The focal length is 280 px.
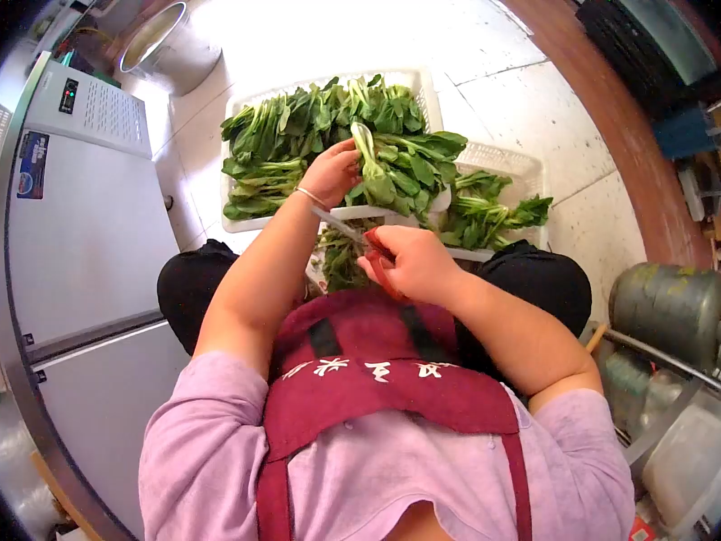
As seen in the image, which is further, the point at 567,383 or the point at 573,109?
the point at 573,109

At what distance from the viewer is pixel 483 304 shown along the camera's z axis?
27.0 centimetres

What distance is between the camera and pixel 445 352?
0.399m

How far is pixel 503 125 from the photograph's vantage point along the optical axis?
2.532 feet

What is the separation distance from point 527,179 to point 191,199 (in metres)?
1.167

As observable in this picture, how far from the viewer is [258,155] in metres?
0.496

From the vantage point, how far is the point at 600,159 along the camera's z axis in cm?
73.1

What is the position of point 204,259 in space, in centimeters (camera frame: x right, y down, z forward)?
(-30.2, -2.4, 47.8)

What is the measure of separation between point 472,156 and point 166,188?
113.6 cm

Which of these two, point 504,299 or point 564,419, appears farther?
point 504,299

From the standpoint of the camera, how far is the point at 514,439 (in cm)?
16.8

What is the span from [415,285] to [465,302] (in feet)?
0.185

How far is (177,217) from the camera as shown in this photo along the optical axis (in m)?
0.908

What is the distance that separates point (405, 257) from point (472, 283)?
81 millimetres

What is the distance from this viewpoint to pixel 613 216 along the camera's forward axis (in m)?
0.725

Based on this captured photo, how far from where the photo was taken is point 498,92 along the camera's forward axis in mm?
761

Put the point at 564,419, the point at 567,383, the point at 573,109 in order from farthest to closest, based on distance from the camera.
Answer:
the point at 573,109, the point at 567,383, the point at 564,419

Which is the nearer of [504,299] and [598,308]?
[504,299]

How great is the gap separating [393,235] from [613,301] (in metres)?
0.994

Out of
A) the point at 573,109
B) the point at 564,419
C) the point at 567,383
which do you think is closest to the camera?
the point at 564,419

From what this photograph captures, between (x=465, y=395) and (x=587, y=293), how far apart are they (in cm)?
30.5

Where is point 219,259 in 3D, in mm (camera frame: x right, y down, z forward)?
(-274, -23, 491)

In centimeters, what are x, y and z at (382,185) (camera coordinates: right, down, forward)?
(3.0, -11.7, 36.9)
